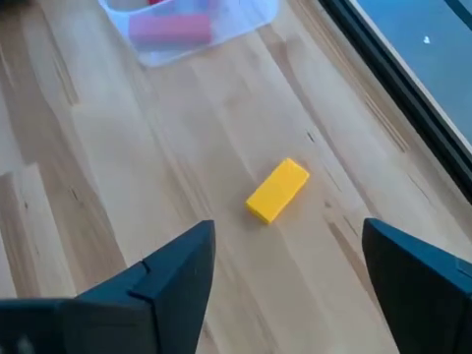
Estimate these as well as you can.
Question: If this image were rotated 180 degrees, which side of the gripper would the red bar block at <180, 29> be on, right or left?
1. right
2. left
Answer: 1

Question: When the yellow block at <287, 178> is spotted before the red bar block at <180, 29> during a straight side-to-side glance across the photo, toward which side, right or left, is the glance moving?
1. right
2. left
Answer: 2

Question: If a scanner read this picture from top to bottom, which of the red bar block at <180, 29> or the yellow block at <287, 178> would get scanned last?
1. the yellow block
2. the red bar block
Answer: 1

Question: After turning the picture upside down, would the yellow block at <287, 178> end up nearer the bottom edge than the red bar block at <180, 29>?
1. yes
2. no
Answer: 2

